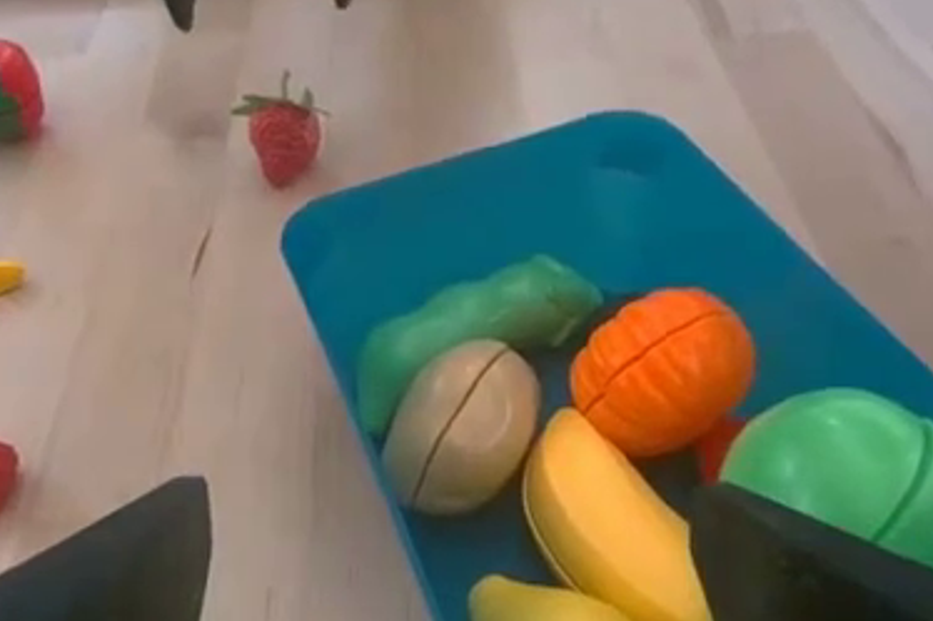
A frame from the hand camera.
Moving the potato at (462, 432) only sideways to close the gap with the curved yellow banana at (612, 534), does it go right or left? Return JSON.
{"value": "right"}
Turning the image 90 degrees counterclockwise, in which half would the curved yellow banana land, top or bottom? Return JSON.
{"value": "top"}
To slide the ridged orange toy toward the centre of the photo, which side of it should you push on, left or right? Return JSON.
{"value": "right"}
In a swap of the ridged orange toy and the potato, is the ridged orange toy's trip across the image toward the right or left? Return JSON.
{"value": "left"}
